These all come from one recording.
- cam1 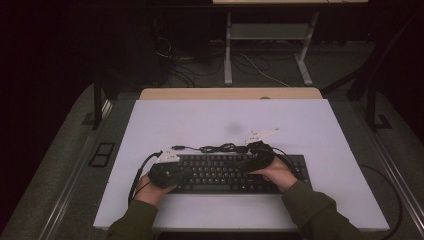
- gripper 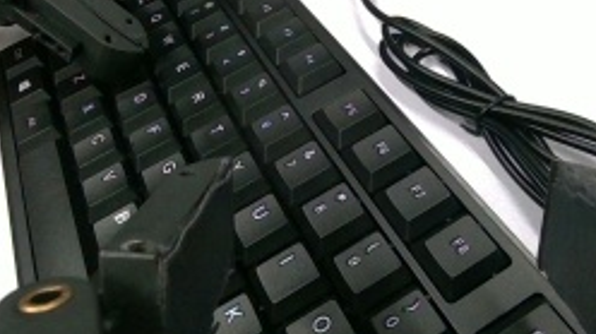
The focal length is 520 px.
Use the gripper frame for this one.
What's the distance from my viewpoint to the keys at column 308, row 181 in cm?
Approximately 15 centimeters.
